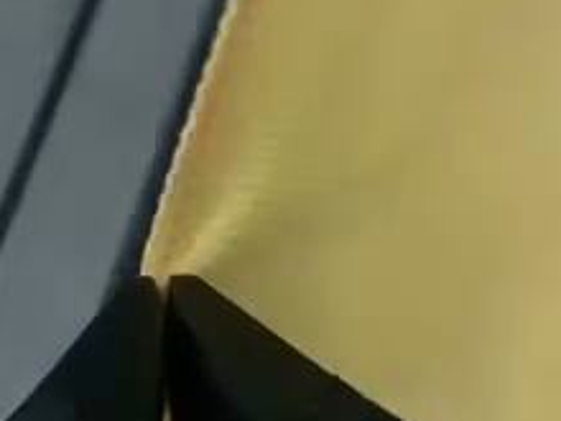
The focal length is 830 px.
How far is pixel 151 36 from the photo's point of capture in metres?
1.810

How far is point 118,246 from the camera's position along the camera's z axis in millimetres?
1721

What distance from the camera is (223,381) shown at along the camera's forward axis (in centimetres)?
7.7

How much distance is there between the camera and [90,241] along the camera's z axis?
1768 mm

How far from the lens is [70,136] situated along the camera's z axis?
1.883 meters

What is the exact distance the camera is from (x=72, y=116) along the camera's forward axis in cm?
189.3

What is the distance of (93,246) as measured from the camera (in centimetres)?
176.5

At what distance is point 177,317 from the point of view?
93mm

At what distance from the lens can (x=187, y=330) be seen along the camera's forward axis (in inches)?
3.52

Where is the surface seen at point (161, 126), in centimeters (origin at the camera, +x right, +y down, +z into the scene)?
(-25.0, -17.7, 172.8)

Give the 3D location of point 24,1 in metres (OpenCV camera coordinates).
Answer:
(-0.678, -0.560, 2.106)

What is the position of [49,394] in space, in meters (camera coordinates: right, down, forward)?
(-0.020, 0.016, 0.070)
